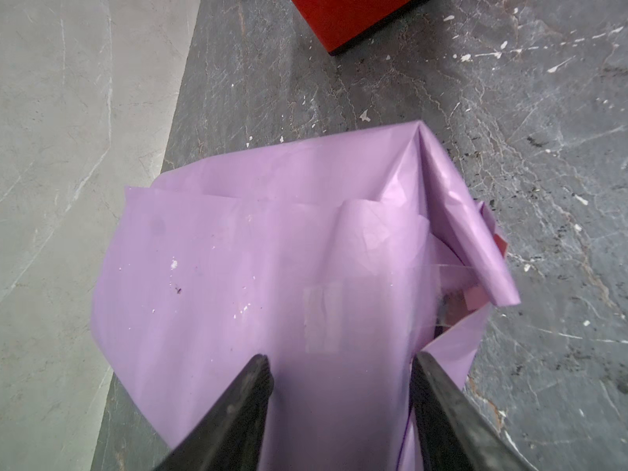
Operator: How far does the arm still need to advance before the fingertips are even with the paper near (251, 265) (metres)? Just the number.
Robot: 0.034
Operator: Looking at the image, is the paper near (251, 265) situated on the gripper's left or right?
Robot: left
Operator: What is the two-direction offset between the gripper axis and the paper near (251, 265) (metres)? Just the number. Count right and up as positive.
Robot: [-0.038, 0.021]
